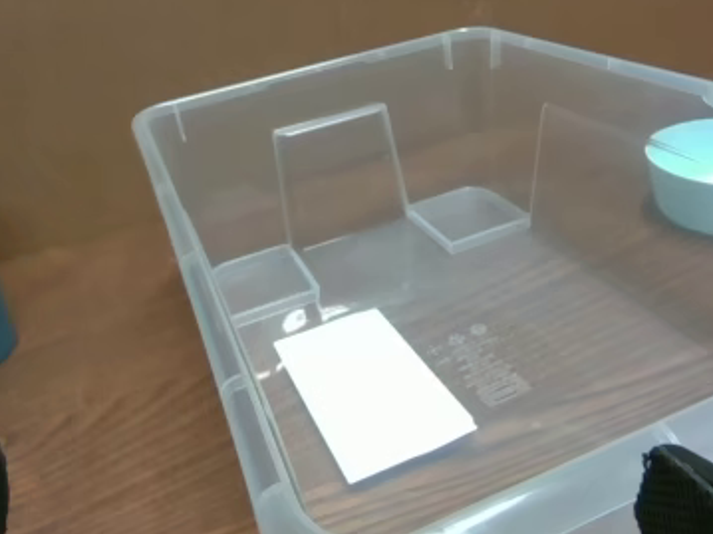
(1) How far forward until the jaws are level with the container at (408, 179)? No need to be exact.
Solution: 0.41 m
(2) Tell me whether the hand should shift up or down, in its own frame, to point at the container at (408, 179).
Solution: down
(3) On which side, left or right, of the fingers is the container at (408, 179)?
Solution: right
